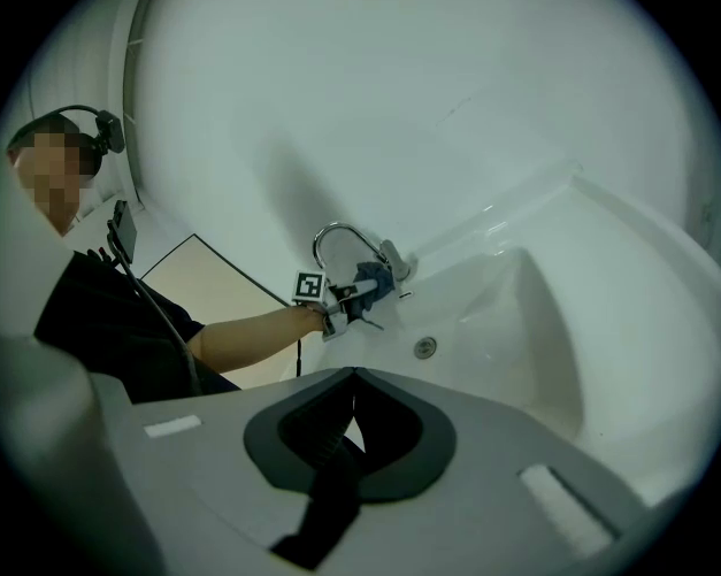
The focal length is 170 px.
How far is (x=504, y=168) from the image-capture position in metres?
0.26

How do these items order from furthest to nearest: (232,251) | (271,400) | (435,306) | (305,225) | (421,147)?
1. (232,251)
2. (305,225)
3. (435,306)
4. (421,147)
5. (271,400)

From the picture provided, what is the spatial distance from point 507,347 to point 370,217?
1.479ft

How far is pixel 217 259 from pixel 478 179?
1.39 meters

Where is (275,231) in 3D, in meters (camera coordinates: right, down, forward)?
(-0.344, -0.226, 0.640)

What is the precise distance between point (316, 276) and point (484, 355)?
1.282 ft

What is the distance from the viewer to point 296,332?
13.66 inches

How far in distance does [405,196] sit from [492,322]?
0.36 m

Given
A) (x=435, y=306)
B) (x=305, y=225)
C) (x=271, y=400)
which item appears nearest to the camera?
(x=271, y=400)

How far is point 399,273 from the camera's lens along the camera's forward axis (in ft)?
1.48

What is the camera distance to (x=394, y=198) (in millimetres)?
403

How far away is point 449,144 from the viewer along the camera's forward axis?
0.895 feet

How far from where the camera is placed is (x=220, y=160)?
455 millimetres

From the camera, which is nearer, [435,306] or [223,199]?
[435,306]

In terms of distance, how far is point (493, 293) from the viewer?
0.34 m

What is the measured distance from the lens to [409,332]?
19.99 inches

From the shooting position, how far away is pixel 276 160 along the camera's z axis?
41.6cm

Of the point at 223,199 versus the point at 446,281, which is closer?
the point at 446,281

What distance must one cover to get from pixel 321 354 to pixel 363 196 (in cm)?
53.3

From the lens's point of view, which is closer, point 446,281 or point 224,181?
point 446,281

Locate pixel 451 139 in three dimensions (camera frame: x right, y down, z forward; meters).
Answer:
(0.187, -0.302, 0.264)

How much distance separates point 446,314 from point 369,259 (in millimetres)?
298

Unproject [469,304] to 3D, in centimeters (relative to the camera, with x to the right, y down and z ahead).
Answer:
(26.5, 4.0, 38.2)
